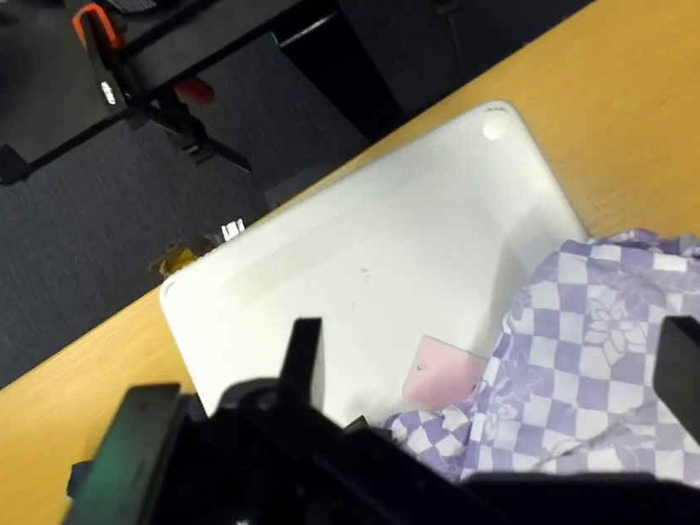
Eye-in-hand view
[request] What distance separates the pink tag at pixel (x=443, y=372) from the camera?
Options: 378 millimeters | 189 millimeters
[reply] 378 millimeters
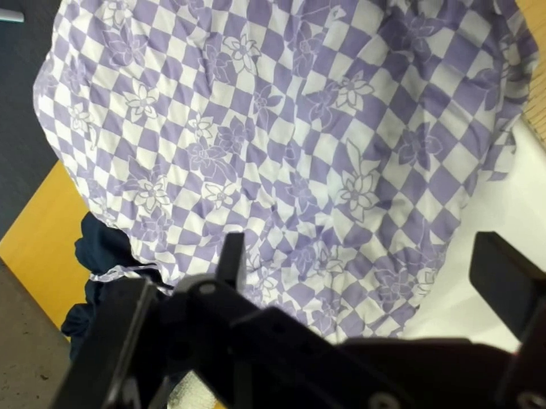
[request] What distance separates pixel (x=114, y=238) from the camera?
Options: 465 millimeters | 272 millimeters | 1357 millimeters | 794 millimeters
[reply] 465 millimeters
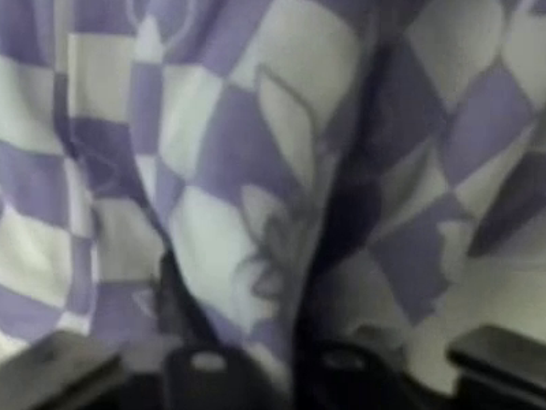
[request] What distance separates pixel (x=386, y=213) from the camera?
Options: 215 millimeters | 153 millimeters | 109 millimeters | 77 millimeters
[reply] 153 millimeters
